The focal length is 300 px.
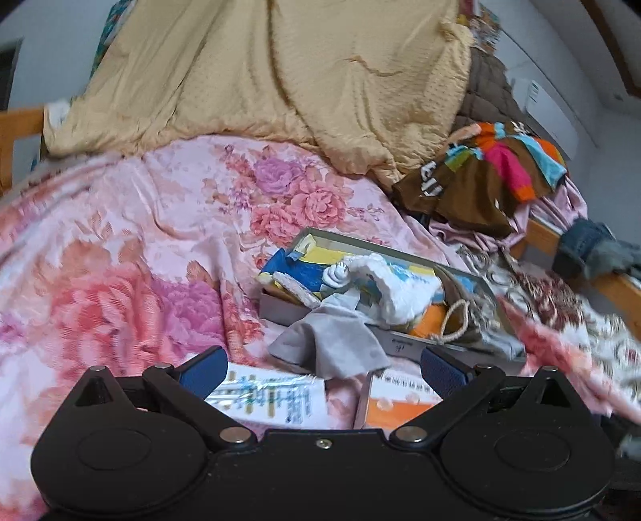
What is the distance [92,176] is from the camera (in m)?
0.318

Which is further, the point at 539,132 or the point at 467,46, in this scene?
the point at 539,132

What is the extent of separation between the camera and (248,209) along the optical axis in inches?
22.17

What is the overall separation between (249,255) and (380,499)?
1.448 ft

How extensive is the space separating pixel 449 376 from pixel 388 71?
3.583ft

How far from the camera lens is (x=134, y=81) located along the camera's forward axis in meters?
0.612

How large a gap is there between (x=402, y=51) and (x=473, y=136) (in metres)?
0.462

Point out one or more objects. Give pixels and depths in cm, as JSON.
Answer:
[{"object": "white-blue carton", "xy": [273, 401], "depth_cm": 20.2}, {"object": "grey cloth", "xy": [331, 347], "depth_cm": 24.3}, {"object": "orange carton", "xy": [397, 405], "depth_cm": 22.9}, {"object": "shallow grey box", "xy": [395, 343], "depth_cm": 32.3}, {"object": "white towel", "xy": [395, 289], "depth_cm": 30.5}]

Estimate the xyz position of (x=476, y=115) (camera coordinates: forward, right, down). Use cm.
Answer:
(74.5, 46.9, -50.0)

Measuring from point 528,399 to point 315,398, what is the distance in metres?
0.173

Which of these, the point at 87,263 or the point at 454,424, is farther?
the point at 87,263

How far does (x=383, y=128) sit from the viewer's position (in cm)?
85.9

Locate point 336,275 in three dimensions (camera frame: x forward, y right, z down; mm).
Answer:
(332, 13, -1)

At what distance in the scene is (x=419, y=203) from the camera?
0.729m

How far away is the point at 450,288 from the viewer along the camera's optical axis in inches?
14.99

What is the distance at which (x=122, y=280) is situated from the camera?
0.196 metres

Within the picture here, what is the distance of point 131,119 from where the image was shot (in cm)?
55.8

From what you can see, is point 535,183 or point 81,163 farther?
point 535,183
